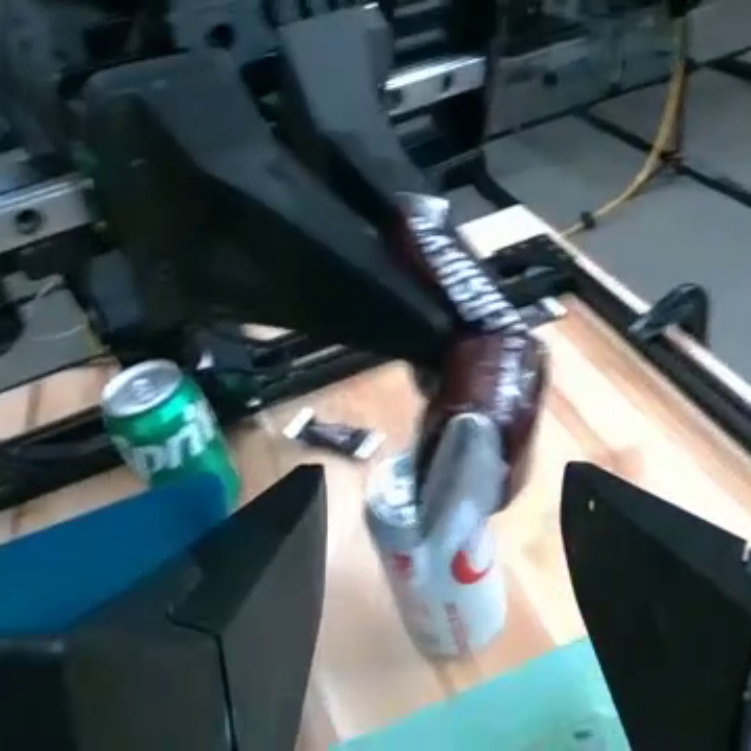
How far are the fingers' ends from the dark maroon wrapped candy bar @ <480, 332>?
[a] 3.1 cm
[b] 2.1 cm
a
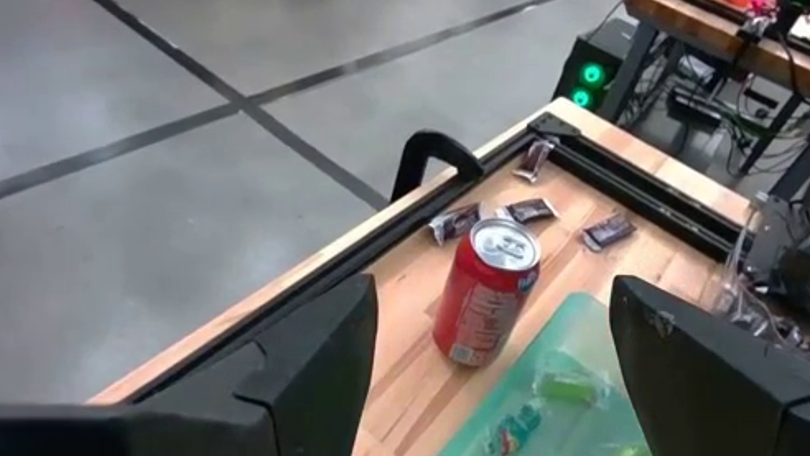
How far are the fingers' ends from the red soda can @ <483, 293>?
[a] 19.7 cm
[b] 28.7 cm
b
